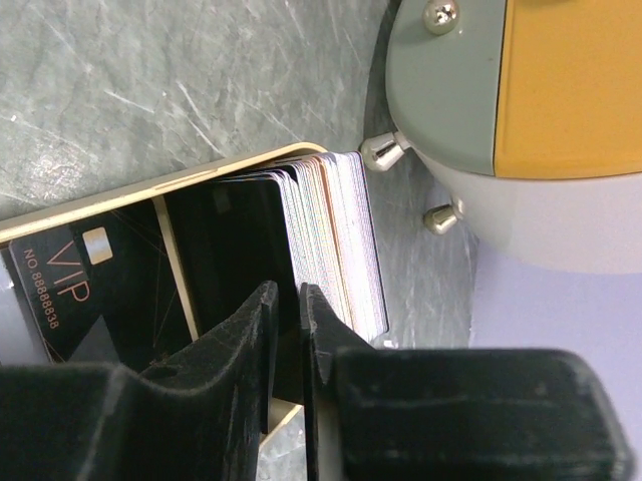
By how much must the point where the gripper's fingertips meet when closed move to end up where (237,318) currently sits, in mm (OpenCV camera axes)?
(-10, 1, -41)

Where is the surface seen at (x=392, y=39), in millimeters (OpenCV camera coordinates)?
(50, -141, 306)

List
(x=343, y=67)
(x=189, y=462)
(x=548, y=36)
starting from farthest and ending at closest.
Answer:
(x=343, y=67) > (x=548, y=36) > (x=189, y=462)

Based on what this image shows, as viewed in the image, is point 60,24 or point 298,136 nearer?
point 60,24

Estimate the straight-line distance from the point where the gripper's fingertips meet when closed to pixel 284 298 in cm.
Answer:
0.2

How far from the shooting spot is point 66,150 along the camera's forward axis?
0.467 feet

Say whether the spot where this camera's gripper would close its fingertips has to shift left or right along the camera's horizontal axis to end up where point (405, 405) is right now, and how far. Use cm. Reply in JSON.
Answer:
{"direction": "right", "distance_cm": 1.7}

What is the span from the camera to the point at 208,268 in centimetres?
16.5

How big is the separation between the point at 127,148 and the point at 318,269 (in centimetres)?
8.5

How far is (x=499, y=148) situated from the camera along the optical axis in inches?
9.15

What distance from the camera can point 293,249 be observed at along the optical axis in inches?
5.76

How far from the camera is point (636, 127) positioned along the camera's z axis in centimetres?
20.3

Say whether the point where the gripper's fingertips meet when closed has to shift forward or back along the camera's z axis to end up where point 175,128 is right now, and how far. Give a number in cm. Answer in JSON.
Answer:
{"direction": "forward", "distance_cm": 3.0}

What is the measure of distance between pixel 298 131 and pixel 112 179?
0.120 meters

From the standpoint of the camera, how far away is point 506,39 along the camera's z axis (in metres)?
0.253

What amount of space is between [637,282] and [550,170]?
0.332 meters

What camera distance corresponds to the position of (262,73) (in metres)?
0.225

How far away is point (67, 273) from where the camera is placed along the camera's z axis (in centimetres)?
13.4

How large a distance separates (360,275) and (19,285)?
119 mm

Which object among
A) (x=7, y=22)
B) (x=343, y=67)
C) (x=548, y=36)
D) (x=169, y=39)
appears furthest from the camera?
(x=343, y=67)

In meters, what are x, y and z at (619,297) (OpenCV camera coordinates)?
(0.312, 0.059, 0.463)

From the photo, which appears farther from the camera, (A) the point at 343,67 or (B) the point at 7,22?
(A) the point at 343,67

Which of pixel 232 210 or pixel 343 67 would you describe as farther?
pixel 343 67

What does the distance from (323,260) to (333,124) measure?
145 mm

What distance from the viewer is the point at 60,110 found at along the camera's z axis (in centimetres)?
14.1

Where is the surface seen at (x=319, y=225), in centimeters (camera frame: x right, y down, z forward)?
(-0.1, -0.5, 15.8)

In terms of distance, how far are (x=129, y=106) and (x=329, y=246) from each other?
9.2 centimetres
